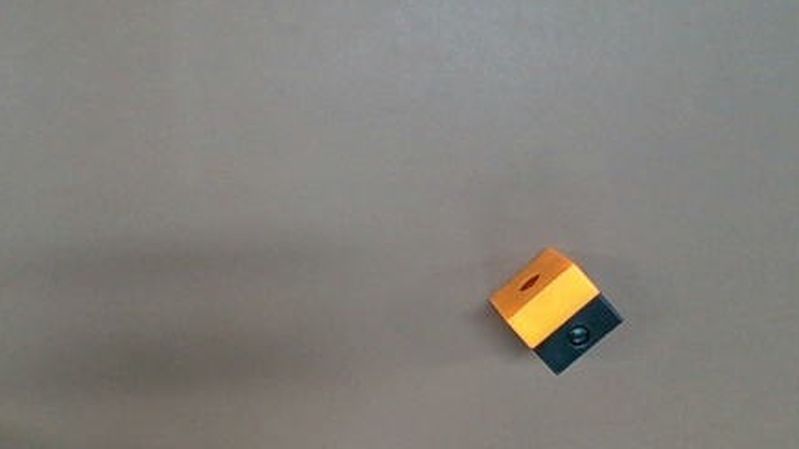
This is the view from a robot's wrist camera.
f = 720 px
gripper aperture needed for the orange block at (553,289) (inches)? 2.8
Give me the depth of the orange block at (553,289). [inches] 22.2
